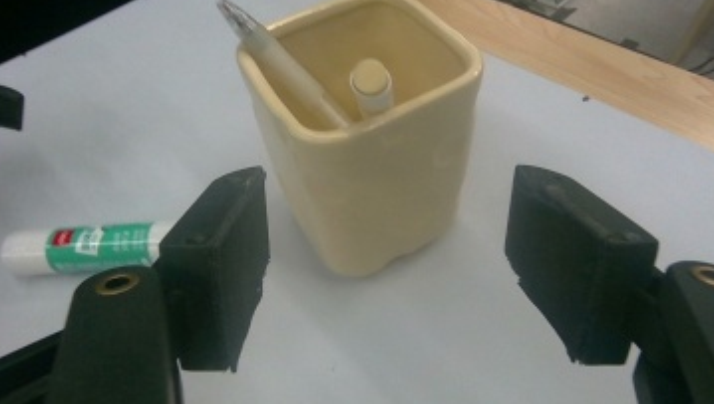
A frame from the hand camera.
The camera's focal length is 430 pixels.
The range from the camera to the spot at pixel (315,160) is 15.0 centimetres.
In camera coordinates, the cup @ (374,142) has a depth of 15.0 centimetres.
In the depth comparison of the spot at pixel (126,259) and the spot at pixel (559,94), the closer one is the spot at pixel (126,259).
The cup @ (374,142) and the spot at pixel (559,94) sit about 21.5 centimetres from each other.
